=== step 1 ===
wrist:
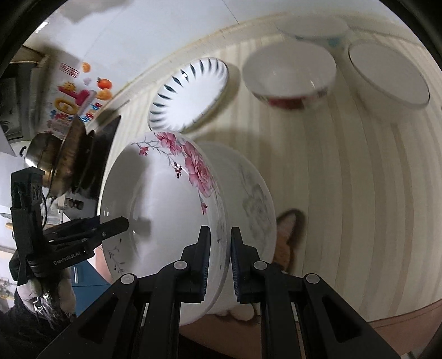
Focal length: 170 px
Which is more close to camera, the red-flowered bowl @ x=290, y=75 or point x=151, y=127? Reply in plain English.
The red-flowered bowl @ x=290, y=75 is nearer.
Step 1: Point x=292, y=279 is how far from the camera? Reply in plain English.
Estimated at 6.7 centimeters.
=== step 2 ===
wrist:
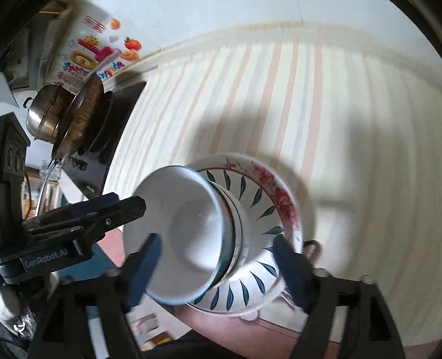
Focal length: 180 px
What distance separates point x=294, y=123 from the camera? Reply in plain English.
About 22.9 centimeters.
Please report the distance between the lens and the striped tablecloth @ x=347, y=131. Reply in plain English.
19.3 centimeters or so.
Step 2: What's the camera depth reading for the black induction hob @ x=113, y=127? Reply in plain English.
About 45.6 centimeters.
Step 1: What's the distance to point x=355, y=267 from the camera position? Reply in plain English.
Somewhere near 12.2 centimeters.
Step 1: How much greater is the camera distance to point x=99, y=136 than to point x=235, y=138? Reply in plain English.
Around 34.0 centimeters deeper.
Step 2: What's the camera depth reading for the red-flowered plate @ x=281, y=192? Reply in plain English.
About 18.2 centimeters from the camera.
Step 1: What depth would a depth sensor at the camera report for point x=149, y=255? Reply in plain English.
Close to 18.4 centimeters.
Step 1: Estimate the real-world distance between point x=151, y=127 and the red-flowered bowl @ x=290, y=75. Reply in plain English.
Somewhere around 27.1 centimeters.
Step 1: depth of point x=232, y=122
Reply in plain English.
It's about 24.4 centimeters away.
